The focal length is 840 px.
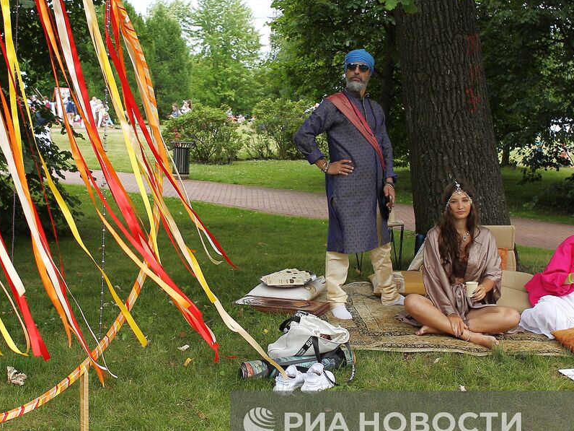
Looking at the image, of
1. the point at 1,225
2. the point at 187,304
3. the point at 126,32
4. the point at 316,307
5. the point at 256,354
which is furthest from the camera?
the point at 1,225

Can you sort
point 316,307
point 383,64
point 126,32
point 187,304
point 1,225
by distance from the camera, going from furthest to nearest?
point 383,64 > point 1,225 > point 316,307 > point 126,32 > point 187,304

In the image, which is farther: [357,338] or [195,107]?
[195,107]

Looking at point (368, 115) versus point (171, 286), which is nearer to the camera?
point (171, 286)

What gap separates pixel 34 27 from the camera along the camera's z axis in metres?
8.46

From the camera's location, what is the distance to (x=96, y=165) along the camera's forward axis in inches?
862

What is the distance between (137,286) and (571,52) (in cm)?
1235

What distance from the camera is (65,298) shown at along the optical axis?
3246mm

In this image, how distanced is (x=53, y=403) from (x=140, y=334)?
1.32 m

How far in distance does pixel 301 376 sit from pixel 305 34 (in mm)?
11646

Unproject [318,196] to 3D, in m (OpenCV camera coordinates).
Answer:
(0.62, -0.39, 16.91)

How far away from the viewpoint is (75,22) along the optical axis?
8764 mm

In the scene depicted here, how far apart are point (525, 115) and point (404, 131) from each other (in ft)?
7.33

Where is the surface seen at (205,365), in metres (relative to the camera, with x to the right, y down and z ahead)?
(-0.52, 0.95, 5.30)

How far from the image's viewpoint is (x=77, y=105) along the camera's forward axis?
3664 mm

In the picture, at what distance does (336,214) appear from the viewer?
644 centimetres

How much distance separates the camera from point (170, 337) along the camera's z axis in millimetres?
5952

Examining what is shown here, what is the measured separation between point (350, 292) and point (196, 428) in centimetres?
308

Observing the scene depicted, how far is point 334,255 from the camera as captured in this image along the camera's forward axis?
650cm

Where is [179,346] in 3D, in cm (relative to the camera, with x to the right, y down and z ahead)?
(-75, 90, 575)

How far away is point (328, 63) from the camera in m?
16.3

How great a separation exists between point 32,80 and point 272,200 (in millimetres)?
7896

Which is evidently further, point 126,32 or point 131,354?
point 131,354
